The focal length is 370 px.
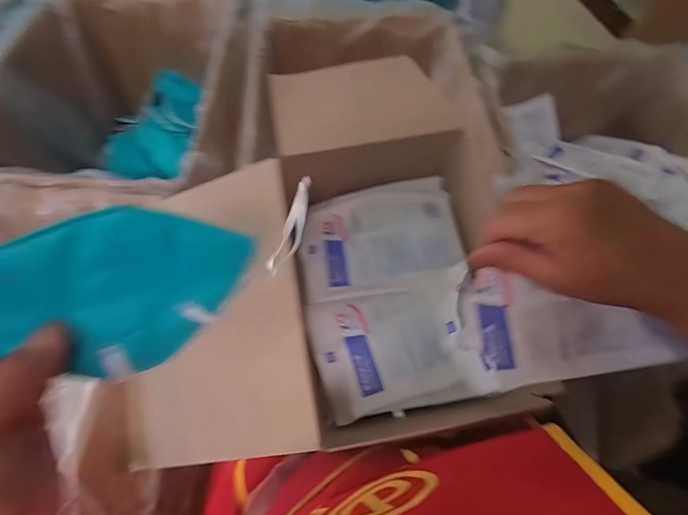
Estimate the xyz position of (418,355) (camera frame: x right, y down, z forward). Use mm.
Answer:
(75, 98, 367)

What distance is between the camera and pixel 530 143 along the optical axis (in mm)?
874

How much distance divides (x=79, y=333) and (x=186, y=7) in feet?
3.158

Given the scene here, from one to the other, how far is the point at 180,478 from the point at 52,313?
0.414 metres

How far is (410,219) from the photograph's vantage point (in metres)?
0.443

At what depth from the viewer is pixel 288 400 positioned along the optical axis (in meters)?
0.306

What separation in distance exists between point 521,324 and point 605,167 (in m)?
0.636

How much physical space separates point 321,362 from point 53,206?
48.3cm

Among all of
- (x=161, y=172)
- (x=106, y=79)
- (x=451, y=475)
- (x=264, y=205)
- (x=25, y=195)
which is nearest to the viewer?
(x=451, y=475)

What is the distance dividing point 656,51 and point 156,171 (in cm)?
114.4

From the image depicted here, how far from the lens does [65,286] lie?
180 millimetres

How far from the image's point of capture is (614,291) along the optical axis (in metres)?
0.225

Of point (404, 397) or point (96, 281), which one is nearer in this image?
point (96, 281)

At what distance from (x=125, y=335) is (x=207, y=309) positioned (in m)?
0.045

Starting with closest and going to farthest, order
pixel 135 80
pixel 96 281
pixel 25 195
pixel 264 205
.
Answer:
pixel 96 281
pixel 264 205
pixel 25 195
pixel 135 80

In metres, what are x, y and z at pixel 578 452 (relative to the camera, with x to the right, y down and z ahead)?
(0.146, 0.122, 0.229)

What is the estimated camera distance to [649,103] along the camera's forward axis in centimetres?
85.3

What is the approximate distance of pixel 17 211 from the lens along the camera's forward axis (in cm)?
54.4

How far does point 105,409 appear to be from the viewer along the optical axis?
1.388ft

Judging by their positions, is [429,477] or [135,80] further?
[135,80]

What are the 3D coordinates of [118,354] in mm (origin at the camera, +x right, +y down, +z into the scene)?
(-129, 56, 209)

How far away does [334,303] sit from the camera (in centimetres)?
39.4

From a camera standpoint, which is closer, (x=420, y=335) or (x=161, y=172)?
(x=420, y=335)
